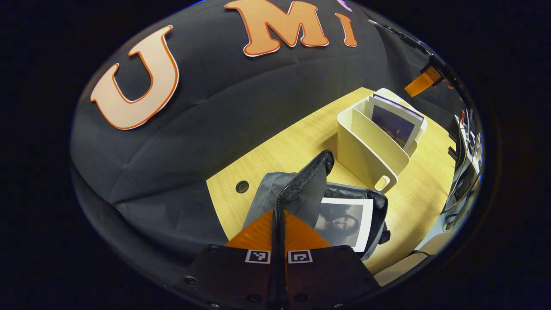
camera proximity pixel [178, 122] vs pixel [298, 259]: Pixel [298, 259]
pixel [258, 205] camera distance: 0.406 metres
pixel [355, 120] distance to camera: 0.368 metres
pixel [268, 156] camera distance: 0.579 metres
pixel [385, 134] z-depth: 0.285 metres
